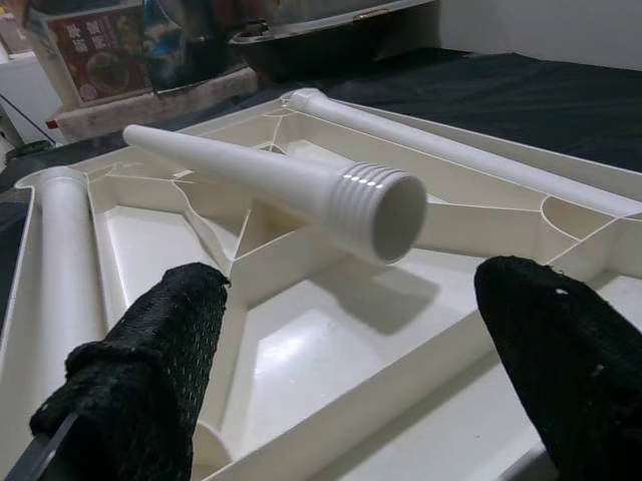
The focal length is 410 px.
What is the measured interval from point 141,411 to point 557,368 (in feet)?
0.218

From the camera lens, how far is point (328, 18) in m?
0.731

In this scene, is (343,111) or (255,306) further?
(343,111)

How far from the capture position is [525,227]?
8.01 inches

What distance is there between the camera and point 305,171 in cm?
22.0

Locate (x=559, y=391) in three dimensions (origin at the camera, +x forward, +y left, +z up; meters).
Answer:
(0.070, -0.039, -0.025)

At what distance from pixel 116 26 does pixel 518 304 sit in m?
1.117

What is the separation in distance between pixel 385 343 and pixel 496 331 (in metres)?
0.098

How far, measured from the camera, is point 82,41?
93.2 centimetres

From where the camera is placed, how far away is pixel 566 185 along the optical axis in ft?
0.755

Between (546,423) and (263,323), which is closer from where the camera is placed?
(546,423)

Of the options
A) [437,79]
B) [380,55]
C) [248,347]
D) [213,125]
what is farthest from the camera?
[380,55]

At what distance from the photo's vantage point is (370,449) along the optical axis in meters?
0.144

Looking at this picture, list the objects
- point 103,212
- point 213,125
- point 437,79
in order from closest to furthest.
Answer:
point 103,212
point 213,125
point 437,79

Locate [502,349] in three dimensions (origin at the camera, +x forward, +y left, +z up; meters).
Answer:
(0.091, -0.039, -0.024)

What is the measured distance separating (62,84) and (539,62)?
3.286ft

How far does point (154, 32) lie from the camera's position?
0.952 metres

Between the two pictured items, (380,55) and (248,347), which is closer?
(248,347)

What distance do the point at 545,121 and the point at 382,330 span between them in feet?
1.080

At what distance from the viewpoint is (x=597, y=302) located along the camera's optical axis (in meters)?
0.071

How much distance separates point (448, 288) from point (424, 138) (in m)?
0.158

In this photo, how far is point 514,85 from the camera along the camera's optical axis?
1.756ft

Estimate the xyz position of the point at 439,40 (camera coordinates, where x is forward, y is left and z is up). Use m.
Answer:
(0.827, -0.226, 0.405)
